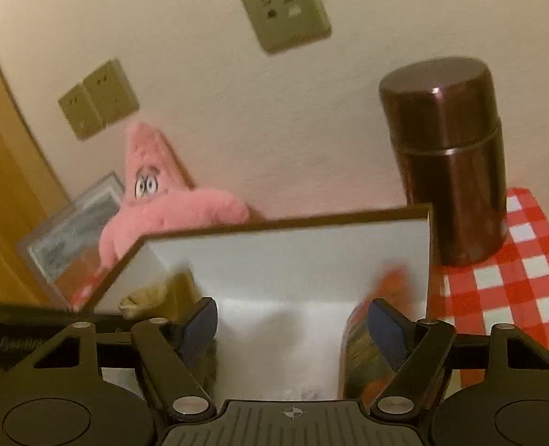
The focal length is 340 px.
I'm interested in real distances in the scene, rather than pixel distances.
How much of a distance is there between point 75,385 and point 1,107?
0.719 metres

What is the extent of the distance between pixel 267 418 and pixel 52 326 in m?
0.116

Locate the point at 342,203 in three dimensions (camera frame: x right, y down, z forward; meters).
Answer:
(0.094, -0.027, 0.479)

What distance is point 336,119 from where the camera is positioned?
40.8cm

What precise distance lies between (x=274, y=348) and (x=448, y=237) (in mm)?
208

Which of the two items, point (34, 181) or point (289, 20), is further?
point (34, 181)

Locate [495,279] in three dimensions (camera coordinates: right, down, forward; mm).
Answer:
(218, 56, 293)

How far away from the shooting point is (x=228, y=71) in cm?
40.7

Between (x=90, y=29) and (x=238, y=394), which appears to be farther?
(x=90, y=29)

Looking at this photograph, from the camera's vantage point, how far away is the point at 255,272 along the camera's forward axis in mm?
373

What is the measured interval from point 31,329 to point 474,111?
0.322 m

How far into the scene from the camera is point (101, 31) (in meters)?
0.411

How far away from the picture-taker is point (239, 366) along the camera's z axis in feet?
1.117

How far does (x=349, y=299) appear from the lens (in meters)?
0.348

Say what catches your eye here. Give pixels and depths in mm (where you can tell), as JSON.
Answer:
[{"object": "red checked tablecloth", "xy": [518, 286], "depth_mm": 273}, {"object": "beige cloth", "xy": [144, 300]}, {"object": "orange packet", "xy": [394, 286]}]

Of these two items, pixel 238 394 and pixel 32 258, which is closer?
pixel 238 394

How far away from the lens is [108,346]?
8.1 cm

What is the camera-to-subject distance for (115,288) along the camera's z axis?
1.238ft
